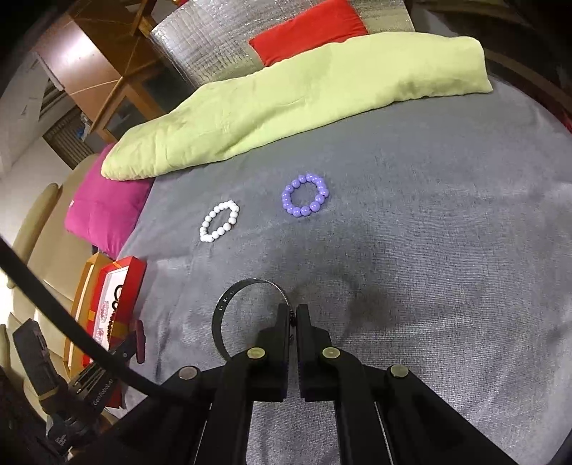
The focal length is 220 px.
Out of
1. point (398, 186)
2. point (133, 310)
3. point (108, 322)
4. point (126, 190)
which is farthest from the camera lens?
point (126, 190)

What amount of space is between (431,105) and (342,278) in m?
0.291

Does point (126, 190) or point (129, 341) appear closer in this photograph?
point (129, 341)

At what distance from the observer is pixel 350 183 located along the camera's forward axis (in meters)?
0.203

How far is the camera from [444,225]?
0.455 feet

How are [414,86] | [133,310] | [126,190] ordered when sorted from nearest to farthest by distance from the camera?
1. [414,86]
2. [133,310]
3. [126,190]

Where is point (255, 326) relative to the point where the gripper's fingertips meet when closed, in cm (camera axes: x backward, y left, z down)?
(-4.1, 2.8, 2.4)

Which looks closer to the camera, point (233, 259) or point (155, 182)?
point (233, 259)

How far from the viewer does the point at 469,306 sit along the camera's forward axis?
10.3 centimetres

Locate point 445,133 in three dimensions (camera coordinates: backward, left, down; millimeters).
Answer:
(-181, -182, -138)

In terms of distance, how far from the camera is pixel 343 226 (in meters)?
0.182

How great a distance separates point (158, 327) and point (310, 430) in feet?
0.713

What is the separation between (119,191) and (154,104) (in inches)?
19.99

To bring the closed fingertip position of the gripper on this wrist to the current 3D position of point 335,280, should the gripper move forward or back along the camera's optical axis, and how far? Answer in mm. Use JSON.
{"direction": "forward", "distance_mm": 31}

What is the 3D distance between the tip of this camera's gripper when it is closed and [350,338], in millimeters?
44

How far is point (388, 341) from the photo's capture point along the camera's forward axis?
0.120m

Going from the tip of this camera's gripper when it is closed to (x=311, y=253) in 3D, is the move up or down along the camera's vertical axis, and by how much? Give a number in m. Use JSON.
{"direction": "up", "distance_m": 0.035}

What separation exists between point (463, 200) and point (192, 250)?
312 millimetres

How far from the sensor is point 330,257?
0.172 metres

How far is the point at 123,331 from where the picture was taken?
255 mm

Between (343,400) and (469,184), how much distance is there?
202 mm

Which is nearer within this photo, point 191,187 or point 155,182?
point 191,187

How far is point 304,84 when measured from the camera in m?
0.284

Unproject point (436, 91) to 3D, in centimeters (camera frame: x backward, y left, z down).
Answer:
(-20.9, -22.4, -24.3)

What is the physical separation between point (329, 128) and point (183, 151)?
27.8cm

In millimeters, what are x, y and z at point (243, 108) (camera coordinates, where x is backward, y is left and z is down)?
(-309, 77, -242)

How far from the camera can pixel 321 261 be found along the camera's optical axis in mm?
174
